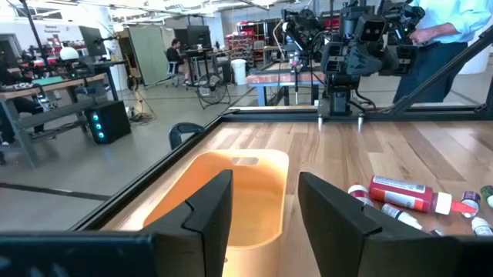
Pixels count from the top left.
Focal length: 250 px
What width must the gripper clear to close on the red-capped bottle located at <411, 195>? 3.4 cm
